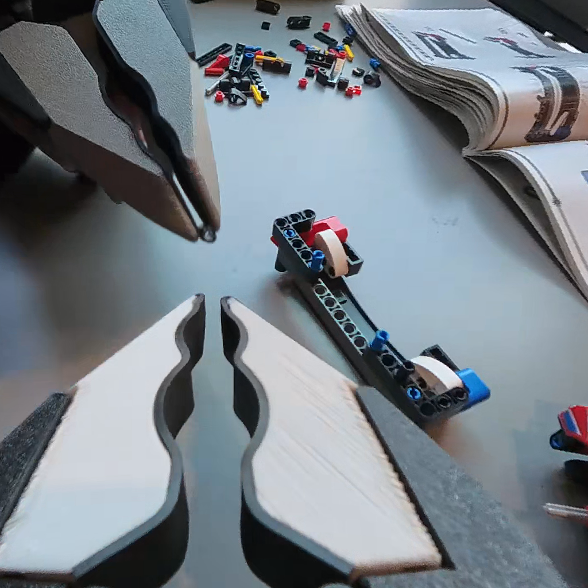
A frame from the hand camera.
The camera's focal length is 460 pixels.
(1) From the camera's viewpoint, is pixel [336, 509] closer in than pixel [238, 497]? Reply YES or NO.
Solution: YES
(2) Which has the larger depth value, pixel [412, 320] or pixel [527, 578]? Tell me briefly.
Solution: Of the pair pixel [412, 320] and pixel [527, 578], the one farther out is pixel [412, 320].
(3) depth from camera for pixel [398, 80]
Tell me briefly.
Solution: From the lens, pixel [398, 80] is about 17.2 inches away.
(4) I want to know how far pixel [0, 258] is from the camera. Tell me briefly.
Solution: Seen from the camera, pixel [0, 258] lies at a depth of 8.7 inches.
